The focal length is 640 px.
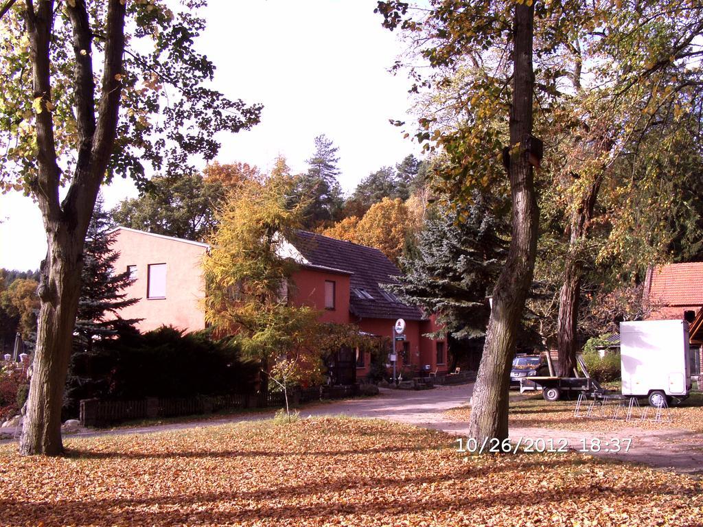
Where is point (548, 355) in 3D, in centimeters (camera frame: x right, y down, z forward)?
(783, 364, 2555)

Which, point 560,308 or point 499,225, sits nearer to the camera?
point 560,308

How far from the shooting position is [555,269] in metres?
22.5

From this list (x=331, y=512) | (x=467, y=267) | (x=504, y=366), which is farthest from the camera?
(x=467, y=267)

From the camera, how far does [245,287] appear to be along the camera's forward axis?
71.6 feet

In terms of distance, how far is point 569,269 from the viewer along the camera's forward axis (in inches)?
837

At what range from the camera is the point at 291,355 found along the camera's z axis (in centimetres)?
2209

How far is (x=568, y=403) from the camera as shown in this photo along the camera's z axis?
21.0 metres

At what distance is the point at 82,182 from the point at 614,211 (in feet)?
46.6

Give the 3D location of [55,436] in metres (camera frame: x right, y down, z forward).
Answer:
(-4.41, 2.58, 9.58)

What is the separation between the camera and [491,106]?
34.1 ft

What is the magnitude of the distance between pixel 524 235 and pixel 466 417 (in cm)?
978

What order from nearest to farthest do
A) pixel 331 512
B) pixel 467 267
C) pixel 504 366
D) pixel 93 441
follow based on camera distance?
pixel 331 512 → pixel 504 366 → pixel 93 441 → pixel 467 267

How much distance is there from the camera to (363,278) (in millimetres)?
34438

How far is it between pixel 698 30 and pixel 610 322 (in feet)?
71.6

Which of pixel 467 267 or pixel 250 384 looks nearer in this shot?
pixel 250 384

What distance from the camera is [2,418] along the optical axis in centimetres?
1839

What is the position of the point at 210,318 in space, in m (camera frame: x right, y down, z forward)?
(-4.71, 1.85, 21.50)

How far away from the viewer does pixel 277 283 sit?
2186 cm

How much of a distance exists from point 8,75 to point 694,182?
1828 cm

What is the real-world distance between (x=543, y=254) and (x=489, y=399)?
1579 cm

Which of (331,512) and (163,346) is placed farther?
(163,346)

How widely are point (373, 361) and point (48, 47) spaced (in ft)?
80.0
